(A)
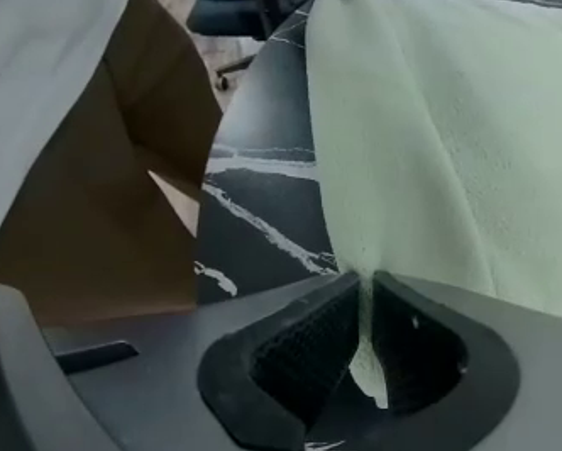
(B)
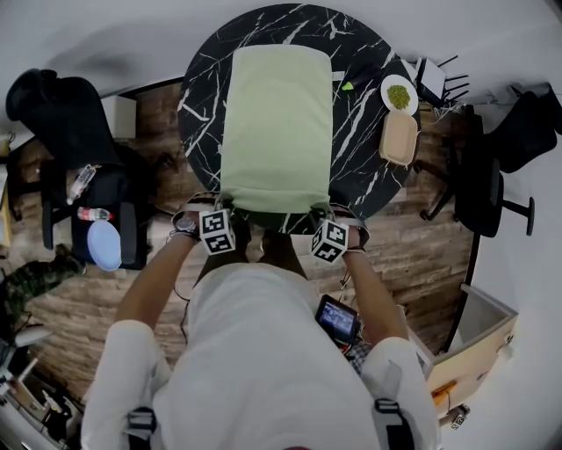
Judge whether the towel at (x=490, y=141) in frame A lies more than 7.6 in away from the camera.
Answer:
no
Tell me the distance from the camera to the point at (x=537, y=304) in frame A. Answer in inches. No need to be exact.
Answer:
4
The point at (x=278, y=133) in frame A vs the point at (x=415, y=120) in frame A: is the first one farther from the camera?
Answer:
yes
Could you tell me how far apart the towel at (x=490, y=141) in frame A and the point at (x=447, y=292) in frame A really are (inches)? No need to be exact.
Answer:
4
